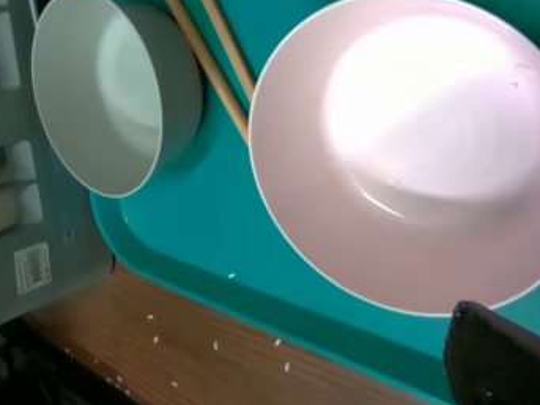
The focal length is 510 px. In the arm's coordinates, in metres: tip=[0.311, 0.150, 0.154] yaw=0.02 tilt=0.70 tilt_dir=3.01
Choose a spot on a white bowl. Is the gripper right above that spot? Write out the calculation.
White bowl: pixel (421, 147)
Where the gripper would land: (446, 131)
Offset right in the image ≈ -0.008 m
Offset up in the image ≈ -0.010 m
Image right, in the arm's axes = (cos(yaw), sin(yaw)) = (cos(0.02), sin(0.02)) = (1.000, 0.020)
Image up, in the arm's axes = (-sin(yaw), cos(yaw)) = (-0.020, 1.000)
Move = offset right · image right + offset up · image up = -0.008 · (1.000, 0.020) + (-0.010) · (-0.020, 1.000) = (-0.008, -0.010) m
Target = tip + move = (0.311, 0.150) + (-0.008, -0.010) = (0.303, 0.140) m
Length of the move = √((-0.008)² + (-0.010)²) = 0.013 m
Lined up (within 0.02 m)? 0.013 < 0.02, so yes
